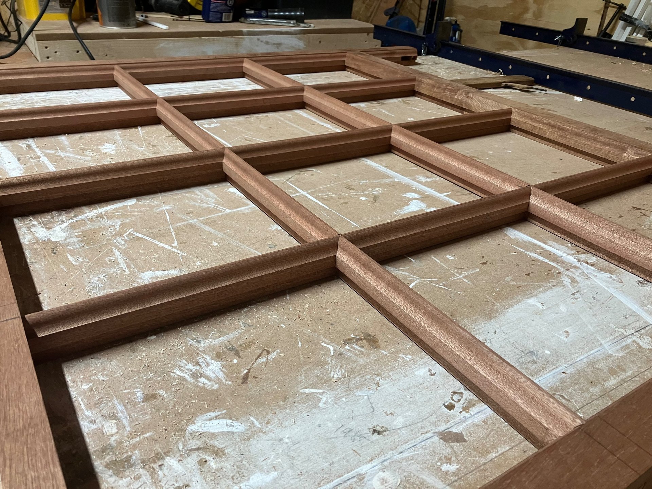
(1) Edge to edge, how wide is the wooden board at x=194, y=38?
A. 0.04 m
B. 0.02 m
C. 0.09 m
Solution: C
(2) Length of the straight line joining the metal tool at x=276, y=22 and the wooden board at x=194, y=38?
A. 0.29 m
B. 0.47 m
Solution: A
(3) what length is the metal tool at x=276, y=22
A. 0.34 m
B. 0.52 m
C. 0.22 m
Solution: C
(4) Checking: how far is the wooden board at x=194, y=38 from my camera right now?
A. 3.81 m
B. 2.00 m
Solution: B
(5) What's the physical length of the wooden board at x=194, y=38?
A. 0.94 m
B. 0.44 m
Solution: A
